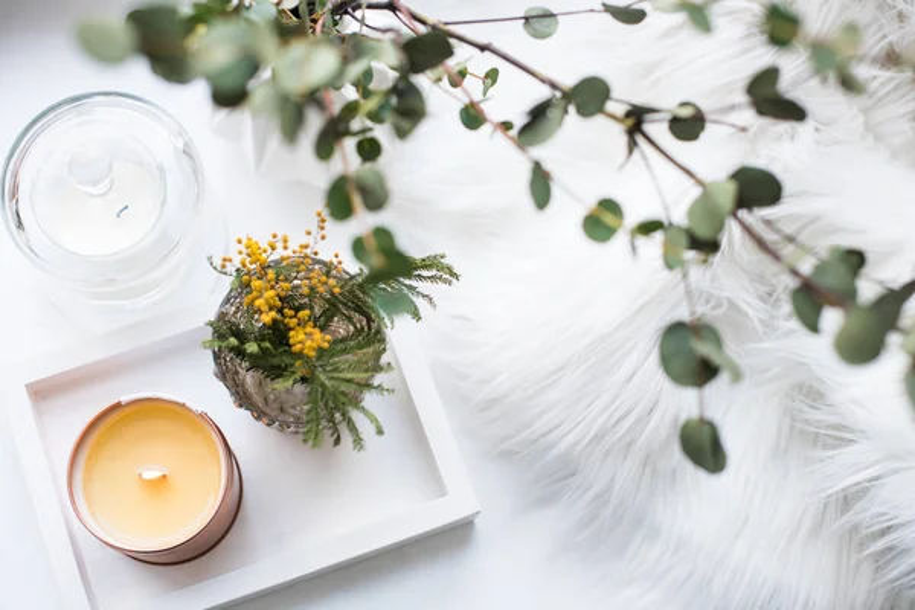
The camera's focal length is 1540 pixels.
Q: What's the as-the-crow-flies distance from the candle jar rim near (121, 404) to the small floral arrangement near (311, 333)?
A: about 118 millimetres
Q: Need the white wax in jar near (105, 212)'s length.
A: about 61 millimetres
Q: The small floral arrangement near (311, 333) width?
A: about 115 millimetres
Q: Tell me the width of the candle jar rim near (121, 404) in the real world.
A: about 78 millimetres
